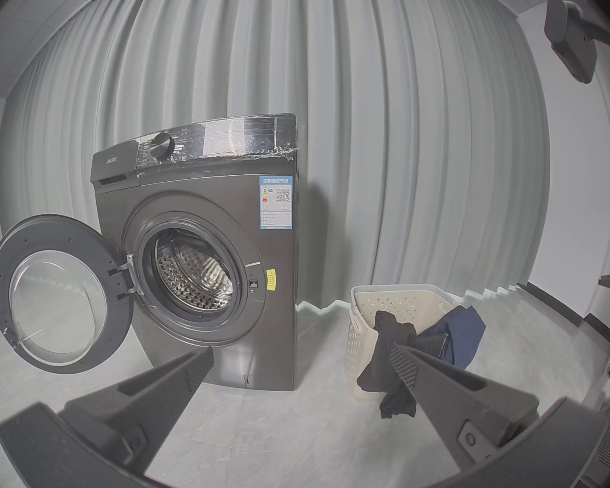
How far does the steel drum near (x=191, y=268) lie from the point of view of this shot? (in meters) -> 0.67 meters
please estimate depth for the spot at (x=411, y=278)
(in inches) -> 43 inches
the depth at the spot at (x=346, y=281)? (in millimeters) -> 1107 millimeters
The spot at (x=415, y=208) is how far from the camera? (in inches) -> 39 inches
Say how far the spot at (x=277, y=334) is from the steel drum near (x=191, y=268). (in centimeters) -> 43 centimeters
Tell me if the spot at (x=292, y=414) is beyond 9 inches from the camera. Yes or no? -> yes
